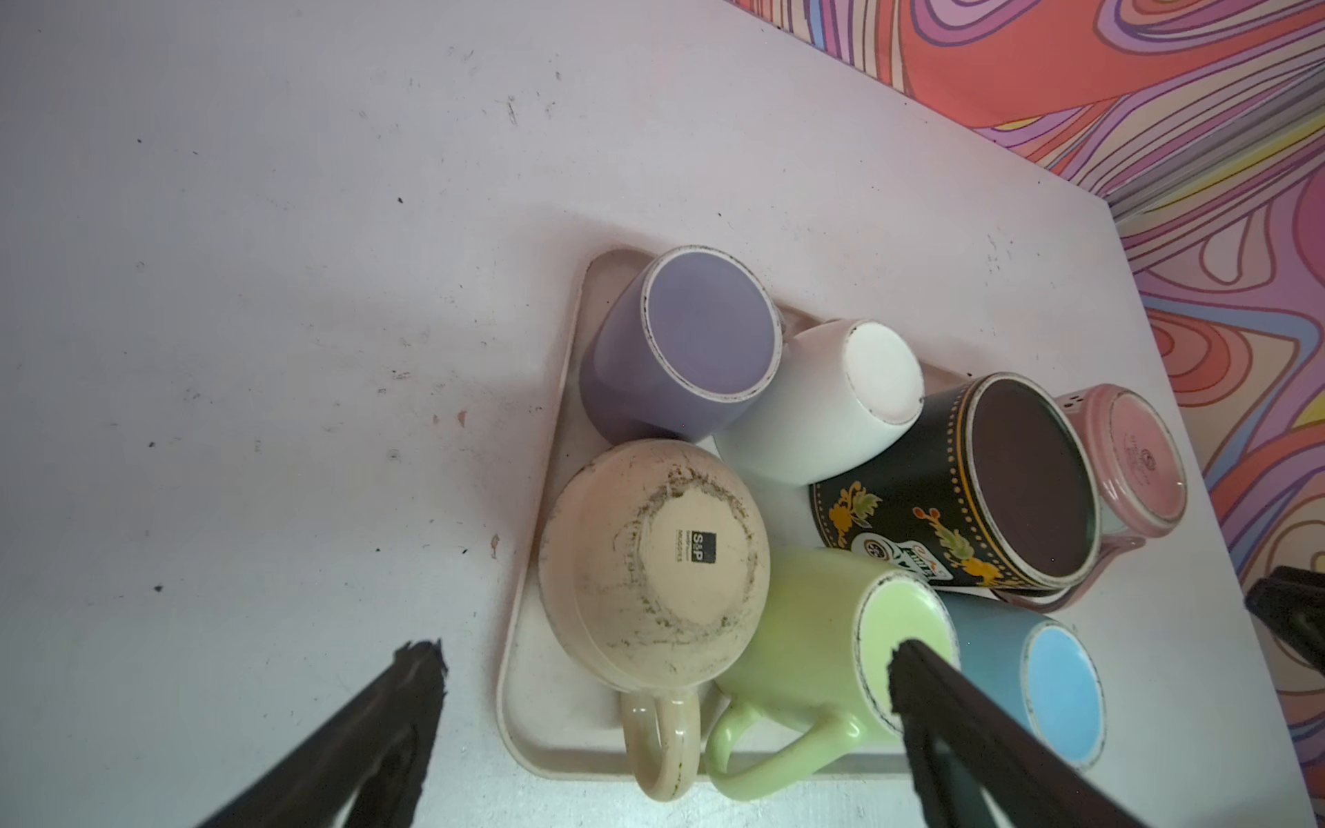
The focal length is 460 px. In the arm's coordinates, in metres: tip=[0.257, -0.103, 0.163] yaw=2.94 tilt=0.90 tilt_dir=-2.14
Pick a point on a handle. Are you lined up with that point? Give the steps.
Handle: pixel (660, 720)
Where the gripper would land if lowered vertically: (557, 635)
Gap right in the image ≈ 0.041 m
Gap up in the image ≈ -0.028 m
Image right, in the arm's axes = (cos(yaw), sin(yaw)) = (cos(2.94), sin(2.94)) = (-0.980, 0.200)
Image up, in the arm's axes = (-sin(yaw), cos(yaw)) = (-0.200, -0.980)
Move = gap right * image right + gap up * image up = 0.041 * (-0.980, 0.200) + (-0.028) * (-0.200, -0.980) = (-0.035, 0.036) m
Target = tip + move = (0.257, -0.103) + (-0.035, 0.036) = (0.222, -0.067) m
Length of the move = sqrt((-0.035)^2 + 0.036^2) = 0.050 m
Lined up (within 0.02 m)? 0.050 >= 0.02, so no
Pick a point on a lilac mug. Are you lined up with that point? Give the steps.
Lilac mug: pixel (683, 355)
Where the gripper would land if lowered vertically: (557, 635)
Gap right in the image ≈ 0.040 m
Gap up in the image ≈ 0.105 m
Image right, in the arm's axes = (cos(yaw), sin(yaw)) = (cos(2.94), sin(2.94)) = (-0.980, 0.200)
Image up, in the arm's axes = (-sin(yaw), cos(yaw)) = (-0.200, -0.980)
Move = gap right * image right + gap up * image up = 0.040 * (-0.980, 0.200) + 0.105 * (-0.200, -0.980) = (-0.060, -0.095) m
Target = tip + move = (0.257, -0.103) + (-0.060, -0.095) = (0.197, -0.198) m
Length of the move = sqrt((-0.060)^2 + (-0.095)^2) = 0.112 m
Lined up (within 0.02 m)? 0.112 >= 0.02, so no
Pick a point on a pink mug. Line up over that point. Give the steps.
Pink mug: pixel (1125, 435)
Where the gripper would land if lowered vertically: (557, 635)
Gap right in the image ≈ 0.308 m
Gap up in the image ≈ 0.092 m
Image right, in the arm's axes = (cos(yaw), sin(yaw)) = (cos(2.94), sin(2.94)) = (-0.980, 0.200)
Image up, in the arm's axes = (-sin(yaw), cos(yaw)) = (-0.200, -0.980)
Move = gap right * image right + gap up * image up = 0.308 * (-0.980, 0.200) + 0.092 * (-0.200, -0.980) = (-0.320, -0.029) m
Target = tip + move = (0.257, -0.103) + (-0.320, -0.029) = (-0.063, -0.132) m
Length of the move = sqrt((-0.320)^2 + (-0.029)^2) = 0.321 m
Already lined up (within 0.02 m)? 0.321 >= 0.02, so no
